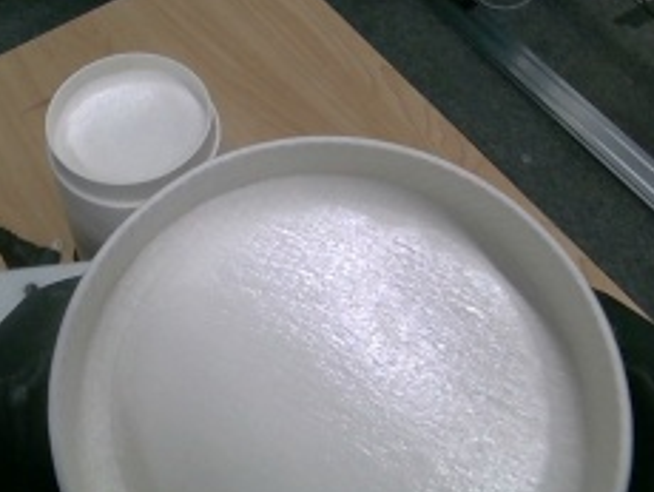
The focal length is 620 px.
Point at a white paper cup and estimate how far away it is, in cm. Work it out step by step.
Location: (135, 118)
Endpoints: (61, 182), (193, 74)
Apparent size = sqrt((193 - 61)^2 + (182 - 74)^2) = 171 px
Actual size: about 6.1 cm
Distance from the camera = focal length * actual size / apparent size = 620 * 6.1 / 171 = 22.1 cm
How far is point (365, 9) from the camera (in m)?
1.465
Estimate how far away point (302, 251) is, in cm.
8.5
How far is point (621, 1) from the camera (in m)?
1.468
